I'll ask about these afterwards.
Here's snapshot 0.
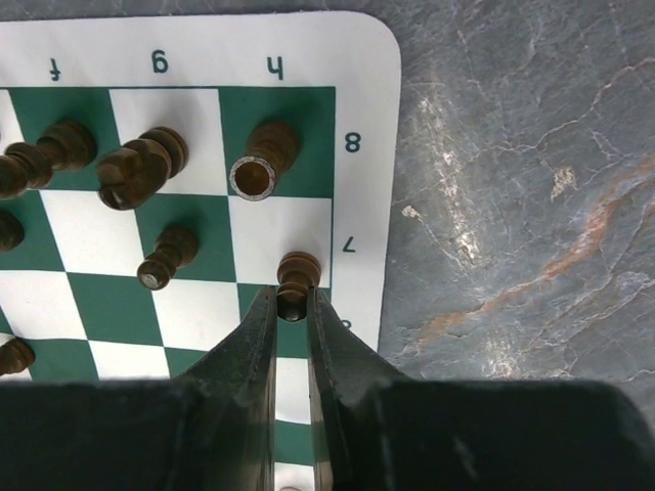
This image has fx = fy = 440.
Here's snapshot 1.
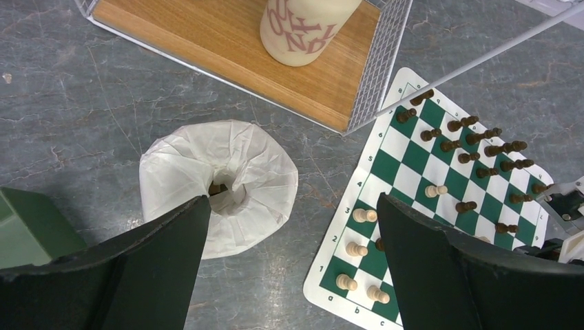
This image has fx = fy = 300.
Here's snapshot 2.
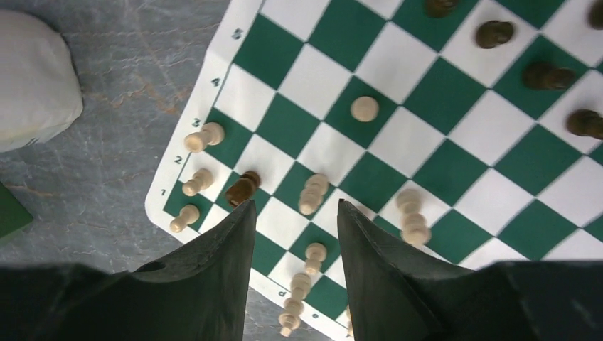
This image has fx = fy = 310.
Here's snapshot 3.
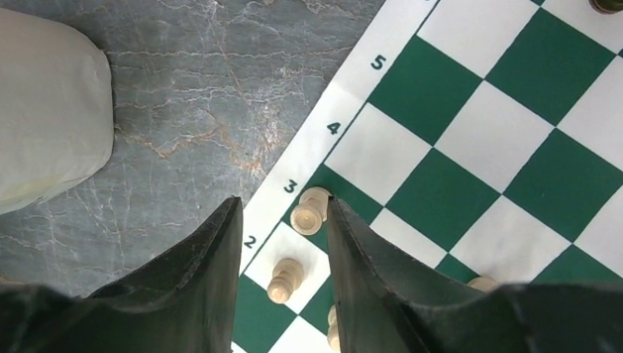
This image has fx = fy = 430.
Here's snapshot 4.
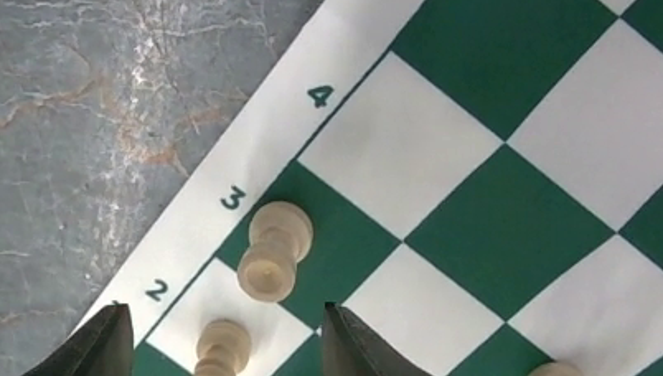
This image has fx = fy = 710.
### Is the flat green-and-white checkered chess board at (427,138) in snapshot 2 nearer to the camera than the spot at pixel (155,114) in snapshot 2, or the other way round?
flat green-and-white checkered chess board at (427,138) in snapshot 2

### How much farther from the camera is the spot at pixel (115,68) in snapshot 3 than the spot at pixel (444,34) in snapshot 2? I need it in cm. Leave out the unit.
4.3

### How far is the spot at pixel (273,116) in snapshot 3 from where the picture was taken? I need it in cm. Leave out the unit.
21.3

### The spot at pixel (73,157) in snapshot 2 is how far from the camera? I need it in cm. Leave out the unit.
27.5

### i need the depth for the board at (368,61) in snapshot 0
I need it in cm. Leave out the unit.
13.1

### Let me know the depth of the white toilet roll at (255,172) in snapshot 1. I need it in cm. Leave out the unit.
21.6

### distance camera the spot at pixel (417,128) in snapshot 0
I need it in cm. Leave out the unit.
14.0

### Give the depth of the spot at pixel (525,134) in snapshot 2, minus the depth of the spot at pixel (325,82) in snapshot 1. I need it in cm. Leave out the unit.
-16.9

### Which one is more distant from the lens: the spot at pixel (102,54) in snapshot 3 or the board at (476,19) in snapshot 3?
spot at pixel (102,54) in snapshot 3

